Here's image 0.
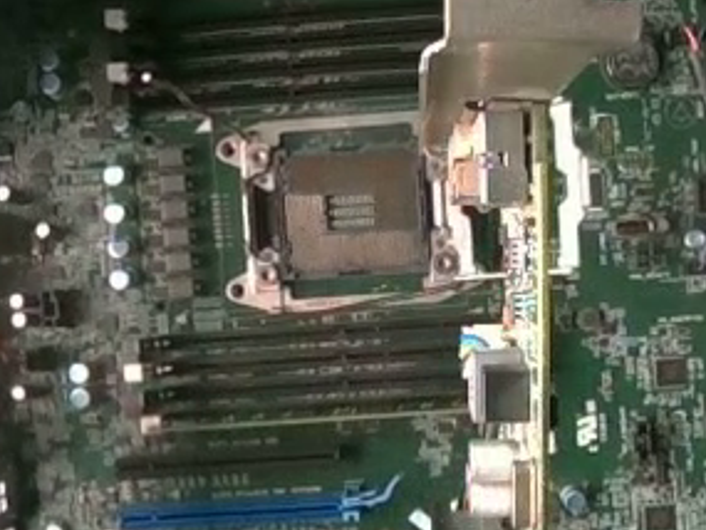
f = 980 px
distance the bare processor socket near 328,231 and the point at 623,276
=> 118 mm
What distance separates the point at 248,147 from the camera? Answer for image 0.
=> 392 mm
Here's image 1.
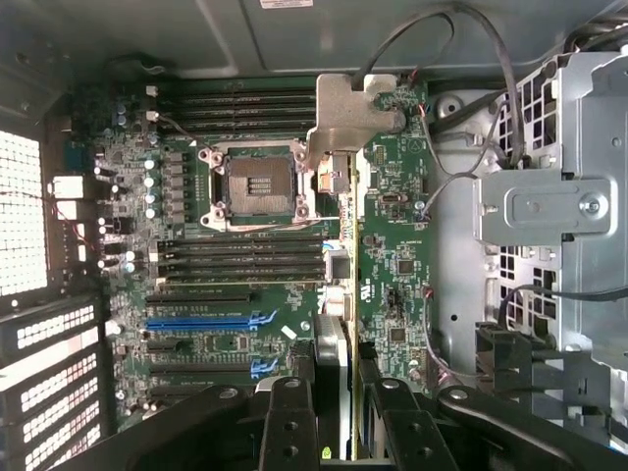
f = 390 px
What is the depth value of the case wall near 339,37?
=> 264 mm
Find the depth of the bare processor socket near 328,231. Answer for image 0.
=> 390 mm
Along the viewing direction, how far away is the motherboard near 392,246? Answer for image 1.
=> 330 mm
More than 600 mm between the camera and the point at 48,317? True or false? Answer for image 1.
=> False
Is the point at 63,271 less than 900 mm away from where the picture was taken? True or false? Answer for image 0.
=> True
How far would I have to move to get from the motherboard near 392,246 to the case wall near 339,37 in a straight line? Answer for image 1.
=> 167 mm
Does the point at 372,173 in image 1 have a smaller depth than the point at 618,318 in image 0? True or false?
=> True
